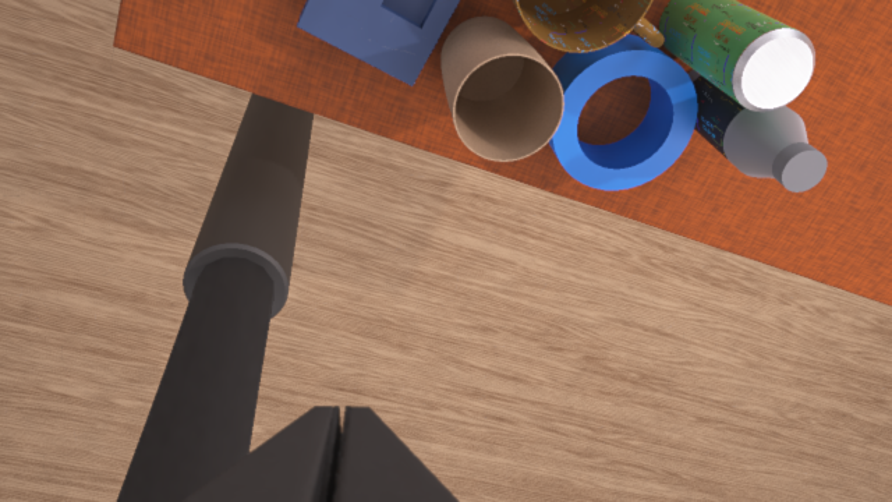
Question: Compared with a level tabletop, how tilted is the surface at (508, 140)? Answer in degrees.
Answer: approx. 89 deg

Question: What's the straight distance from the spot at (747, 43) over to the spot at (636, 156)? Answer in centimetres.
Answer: approx. 14.8 centimeters

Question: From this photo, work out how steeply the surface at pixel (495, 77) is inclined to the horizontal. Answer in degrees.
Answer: approx. 0 deg

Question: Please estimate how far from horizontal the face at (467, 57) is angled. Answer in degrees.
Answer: approx. 89 deg

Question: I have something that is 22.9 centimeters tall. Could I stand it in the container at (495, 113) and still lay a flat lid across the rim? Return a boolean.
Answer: false

